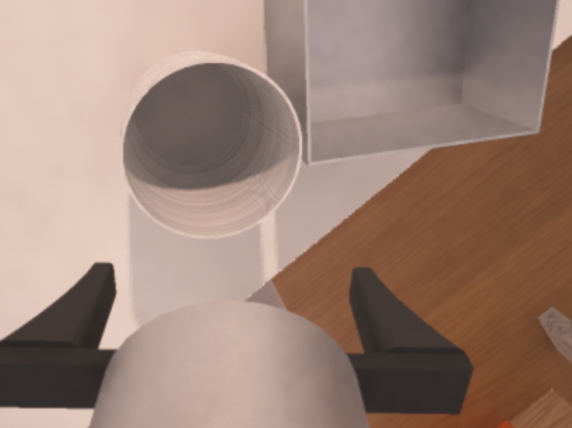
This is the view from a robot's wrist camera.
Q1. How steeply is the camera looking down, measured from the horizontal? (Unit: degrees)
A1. 62

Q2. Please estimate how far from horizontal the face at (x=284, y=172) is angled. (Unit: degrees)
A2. 89

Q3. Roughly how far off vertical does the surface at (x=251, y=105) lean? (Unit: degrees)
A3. 9

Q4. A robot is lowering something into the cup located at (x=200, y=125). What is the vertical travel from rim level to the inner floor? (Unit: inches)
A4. 3.8

